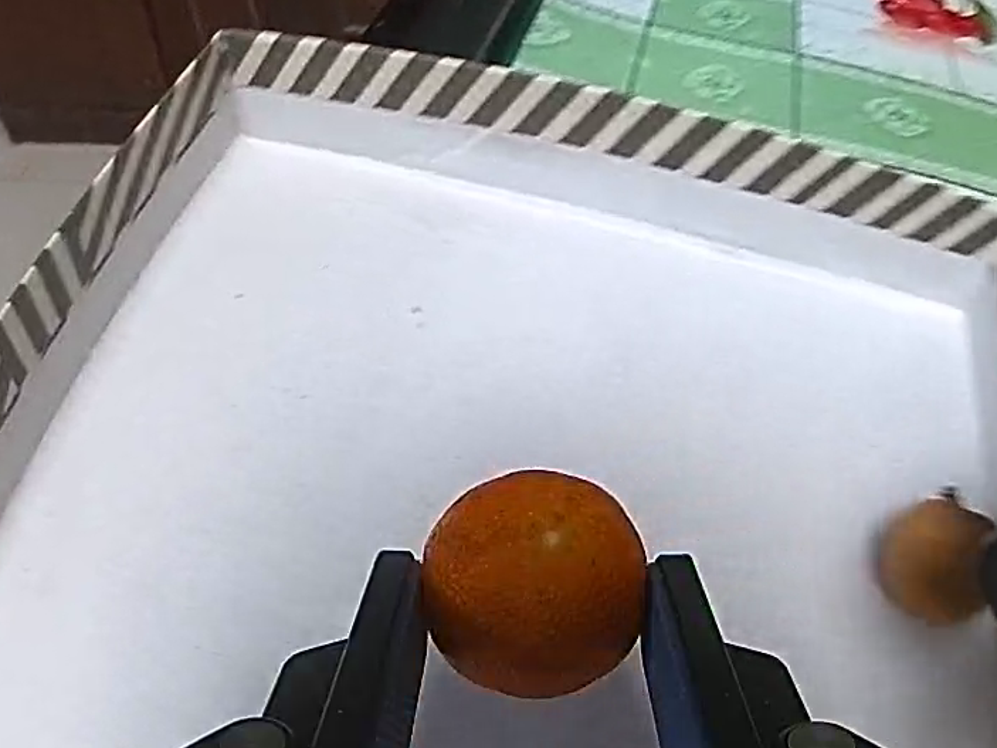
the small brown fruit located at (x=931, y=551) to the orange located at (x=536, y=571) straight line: 9.7 centimetres.
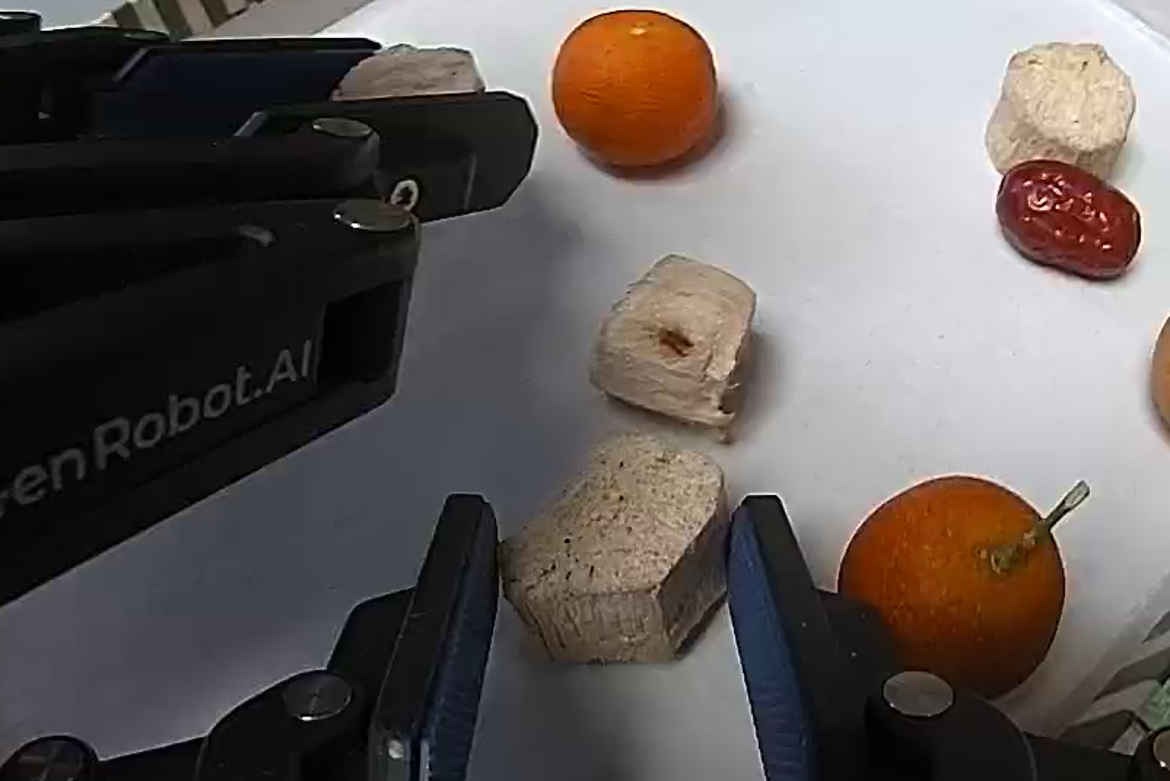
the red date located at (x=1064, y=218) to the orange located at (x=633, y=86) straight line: 8.2 centimetres.
